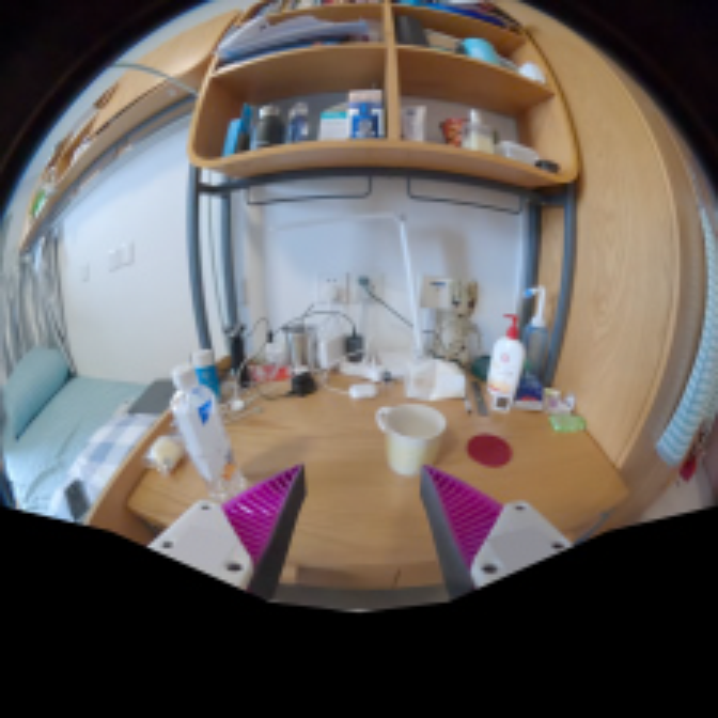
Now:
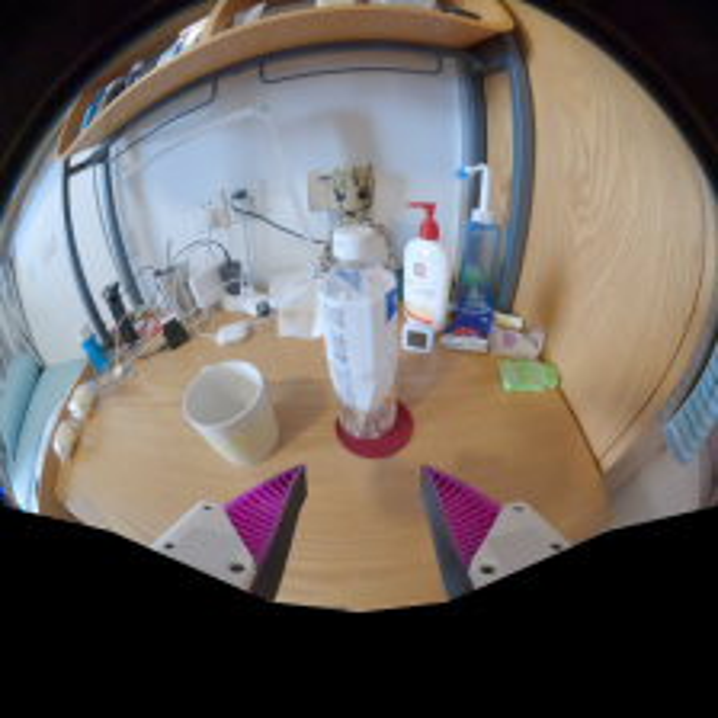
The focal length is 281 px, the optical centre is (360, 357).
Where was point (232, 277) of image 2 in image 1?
[357, 347]
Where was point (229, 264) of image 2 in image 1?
[353, 336]
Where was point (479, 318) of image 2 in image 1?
[534, 391]
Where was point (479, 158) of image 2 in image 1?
[533, 276]
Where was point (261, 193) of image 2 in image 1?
[380, 284]
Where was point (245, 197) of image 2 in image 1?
[367, 283]
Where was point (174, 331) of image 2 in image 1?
[306, 382]
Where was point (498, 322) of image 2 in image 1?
[545, 393]
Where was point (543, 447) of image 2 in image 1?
[580, 458]
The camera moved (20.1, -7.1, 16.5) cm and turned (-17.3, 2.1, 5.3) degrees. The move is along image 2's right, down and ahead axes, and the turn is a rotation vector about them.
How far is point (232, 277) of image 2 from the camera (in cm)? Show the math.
In image 1: (357, 347)
Lens distortion: too large to triangulate
Depth ≈ 49.3 cm
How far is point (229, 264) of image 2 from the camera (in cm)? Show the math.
In image 1: (353, 336)
Lens distortion: too large to triangulate
Depth ≈ 48.0 cm
